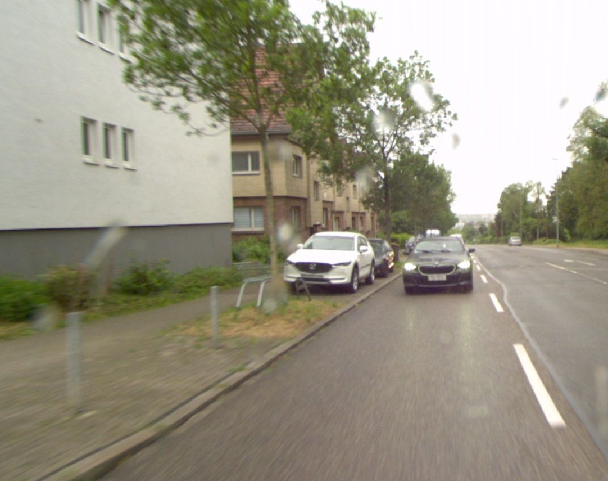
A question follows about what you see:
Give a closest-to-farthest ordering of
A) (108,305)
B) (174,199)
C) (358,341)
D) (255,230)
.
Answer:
(358,341), (108,305), (174,199), (255,230)

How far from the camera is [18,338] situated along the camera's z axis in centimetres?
923

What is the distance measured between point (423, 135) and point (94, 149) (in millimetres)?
13880

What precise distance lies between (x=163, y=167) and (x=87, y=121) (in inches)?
116

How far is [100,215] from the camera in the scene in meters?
13.3

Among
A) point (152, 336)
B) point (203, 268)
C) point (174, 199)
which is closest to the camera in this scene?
point (152, 336)

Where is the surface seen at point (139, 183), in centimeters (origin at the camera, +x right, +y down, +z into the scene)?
(-390, -146, 1459)

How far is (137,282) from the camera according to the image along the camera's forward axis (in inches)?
512

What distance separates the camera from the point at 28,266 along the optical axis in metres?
11.4

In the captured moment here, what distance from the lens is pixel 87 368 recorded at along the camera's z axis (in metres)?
7.43

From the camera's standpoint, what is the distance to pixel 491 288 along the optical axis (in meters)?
14.0

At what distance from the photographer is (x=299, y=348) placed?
8018 mm

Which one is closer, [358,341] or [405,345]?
[405,345]

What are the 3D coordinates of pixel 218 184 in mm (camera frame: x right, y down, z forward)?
(-2597, -1891, 18811)

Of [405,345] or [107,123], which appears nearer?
[405,345]

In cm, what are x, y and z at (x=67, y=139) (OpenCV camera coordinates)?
(-463, -210, 1231)

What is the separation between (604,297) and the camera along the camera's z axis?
35.8 feet

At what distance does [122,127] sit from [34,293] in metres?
5.13

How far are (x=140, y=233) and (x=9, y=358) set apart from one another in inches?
265

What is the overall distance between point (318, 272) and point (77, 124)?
6.12m

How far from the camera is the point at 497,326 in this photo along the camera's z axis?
860cm

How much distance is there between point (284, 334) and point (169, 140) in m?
9.06
